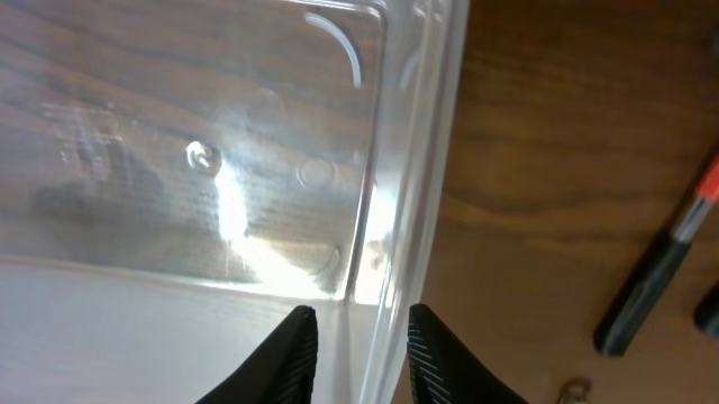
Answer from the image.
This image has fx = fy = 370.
[request] Tell me if the spot at x=472, y=327 is beyond 0.44 meters from the camera. (yes/no)
[reply] no
[request] How far off is the spot at x=52, y=294 from whoever took this picture, in m? No need to be exact.
[reply] 0.23 meters
[request] camera to the spot at x=180, y=69 distance pls
Measure in m. No need to be exact.
[reply] 0.17 meters
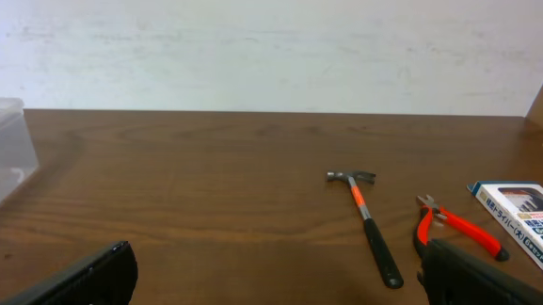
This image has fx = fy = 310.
[request] Tell me if the spot at x=298, y=228 is beyond 0.2 meters from the camera. (yes/no)
[reply] yes
[request] How far off is the spot at x=201, y=125 from whoever took this picture, in m? No need to be exact.
[reply] 0.56 meters
[request] camera to the spot at x=497, y=58 distance pls
Measure in m. No need to be exact.
[reply] 0.57 meters
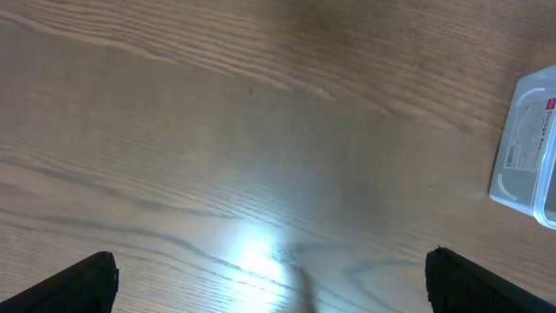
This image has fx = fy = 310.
[request] Tell me if the spot at x=498, y=239 is beyond 0.74 meters from the camera. (yes/no)
[reply] no
[request] How far off is the spot at x=164, y=103 from whoever took this picture, in m? No need to be exact.
[reply] 0.41 meters
[request] camera to the spot at x=407, y=239 distance pls
Measure in m. No need to be exact.
[reply] 0.40 meters
